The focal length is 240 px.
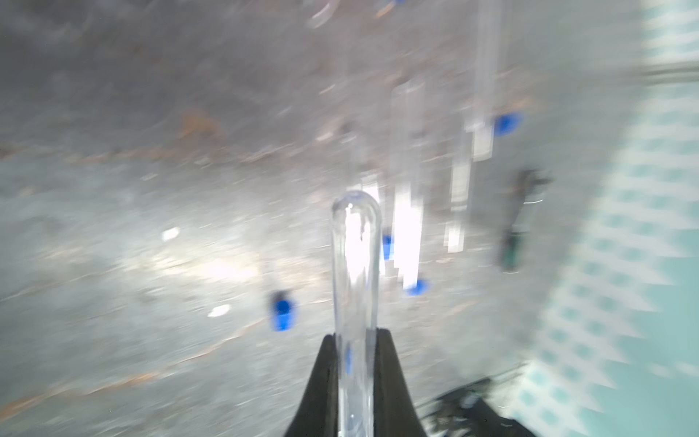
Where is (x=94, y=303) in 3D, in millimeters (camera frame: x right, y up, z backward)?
(-136, -45, -129)

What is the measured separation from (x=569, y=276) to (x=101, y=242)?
34.03 inches

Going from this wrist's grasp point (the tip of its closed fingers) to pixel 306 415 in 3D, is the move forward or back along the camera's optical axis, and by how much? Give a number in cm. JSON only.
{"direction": "back", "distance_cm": 3.5}

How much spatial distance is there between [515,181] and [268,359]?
383mm

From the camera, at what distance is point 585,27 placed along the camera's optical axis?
1.149 feet

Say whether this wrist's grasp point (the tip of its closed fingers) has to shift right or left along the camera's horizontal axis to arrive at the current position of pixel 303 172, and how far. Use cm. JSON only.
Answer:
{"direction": "left", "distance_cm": 3.5}

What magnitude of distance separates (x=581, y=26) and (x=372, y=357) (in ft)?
1.646

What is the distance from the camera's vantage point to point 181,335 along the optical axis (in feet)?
0.517

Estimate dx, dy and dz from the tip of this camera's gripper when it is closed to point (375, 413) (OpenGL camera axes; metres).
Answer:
(0.006, 0.000, 0.030)

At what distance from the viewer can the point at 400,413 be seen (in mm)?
60

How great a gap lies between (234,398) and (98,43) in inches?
8.84

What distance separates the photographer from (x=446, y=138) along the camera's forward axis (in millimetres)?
249

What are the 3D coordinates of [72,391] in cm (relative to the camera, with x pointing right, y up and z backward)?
(-15.4, -9.2, -13.4)

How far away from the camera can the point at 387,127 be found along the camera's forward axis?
204mm

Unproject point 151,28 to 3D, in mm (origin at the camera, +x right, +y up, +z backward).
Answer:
(-93, 79, -113)

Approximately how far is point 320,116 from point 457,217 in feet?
0.694

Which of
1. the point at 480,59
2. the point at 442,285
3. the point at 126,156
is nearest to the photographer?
the point at 126,156

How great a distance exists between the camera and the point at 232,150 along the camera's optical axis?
0.145 metres

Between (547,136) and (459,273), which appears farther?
(547,136)

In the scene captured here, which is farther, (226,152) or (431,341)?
(431,341)

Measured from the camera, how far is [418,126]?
22.3cm

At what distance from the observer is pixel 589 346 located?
577mm

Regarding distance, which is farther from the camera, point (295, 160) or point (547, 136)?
point (547, 136)

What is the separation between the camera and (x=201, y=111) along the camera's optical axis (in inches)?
5.18

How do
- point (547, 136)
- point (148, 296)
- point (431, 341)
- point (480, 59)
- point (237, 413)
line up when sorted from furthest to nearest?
point (547, 136)
point (431, 341)
point (480, 59)
point (237, 413)
point (148, 296)

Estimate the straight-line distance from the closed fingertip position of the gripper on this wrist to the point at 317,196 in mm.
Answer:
113

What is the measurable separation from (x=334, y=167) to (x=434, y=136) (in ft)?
0.371
